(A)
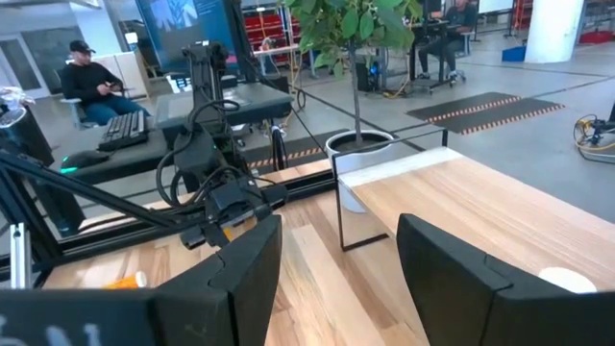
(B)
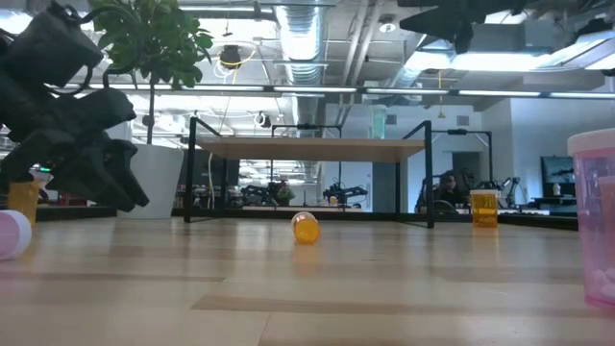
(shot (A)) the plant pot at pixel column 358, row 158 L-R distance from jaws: 7.0 cm to the right
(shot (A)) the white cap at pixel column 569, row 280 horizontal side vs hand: right
